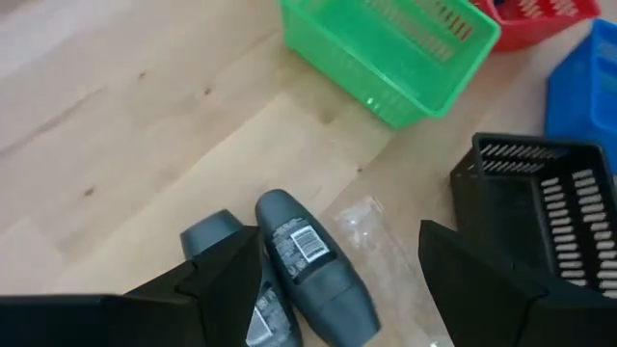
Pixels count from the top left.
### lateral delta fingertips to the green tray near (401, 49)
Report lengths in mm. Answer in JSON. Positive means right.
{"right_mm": 77}

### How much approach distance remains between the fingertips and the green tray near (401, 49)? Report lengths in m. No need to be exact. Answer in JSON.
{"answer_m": 0.23}

